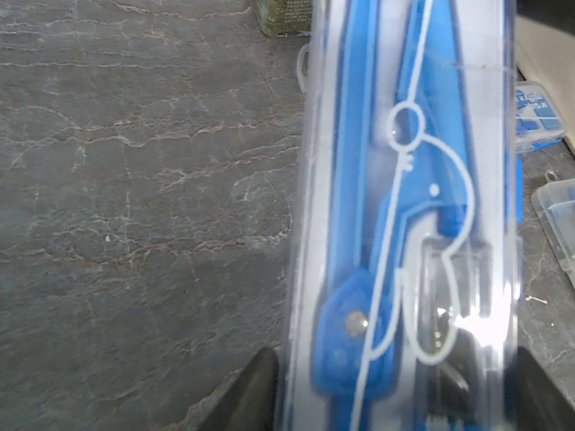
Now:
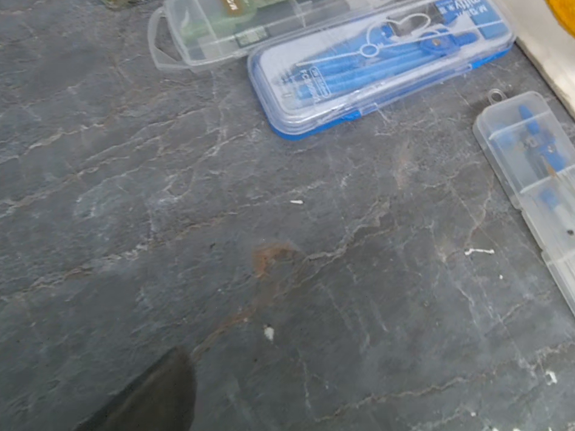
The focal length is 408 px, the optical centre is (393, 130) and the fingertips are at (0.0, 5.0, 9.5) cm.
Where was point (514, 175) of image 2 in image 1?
[566, 242]
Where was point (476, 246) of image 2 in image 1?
[534, 294]
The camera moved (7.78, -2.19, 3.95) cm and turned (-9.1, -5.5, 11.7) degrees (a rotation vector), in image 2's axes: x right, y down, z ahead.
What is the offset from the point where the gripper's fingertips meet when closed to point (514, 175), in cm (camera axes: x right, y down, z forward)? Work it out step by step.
Same point in image 1: (566, 242)
Lens distortion: small
Corrected for the turn = (566, 242) rotated by (9.1, 5.5, -11.7) degrees = (623, 137)
Parallax in x = 623 - 514 = 109 px
Pixels from centre = 623 - 393 = 230 px
Depth = (focal length * move right - pixels from centre * move ahead) / parallax = (408 * 7.78 - 230 * 3.95) / 109 = (3174.24 - 908.5) / 109 = 2265.74 / 109 = 20.8 cm
Right of the camera ~ 6.1 cm
Down from the camera ~ 2.1 cm
From the fingertips = (right, down, depth) - fingertips = (6.1, 2.1, 20.8) - (0.0, 5.0, 9.5) = (6.1, -2.9, 11.3) cm
Between the fingers? no
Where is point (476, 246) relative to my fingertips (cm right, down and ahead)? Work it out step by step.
Same point in image 1: (534, 294)
Lens distortion: small
Corrected for the turn = (534, 294) rotated by (9.1, 5.5, -11.7) degrees = (596, 193)
Parallax in x = 596 - 476 = 120 px
Pixels from centre = 596 - 393 = 203 px
Depth = (focal length * move right - pixels from centre * move ahead) / parallax = (408 * 7.78 - 203 * 3.95) / 120 = (3174.24 - 801.85) / 120 = 2372.39 / 120 = 19.8 cm
Right of the camera ~ 4.0 cm
Down from the camera ~ 5.3 cm
From the fingertips = (right, down, depth) - fingertips = (4.0, 5.3, 19.8) - (0.0, 5.0, 9.5) = (4.0, 0.3, 10.3) cm
Between the fingers? no
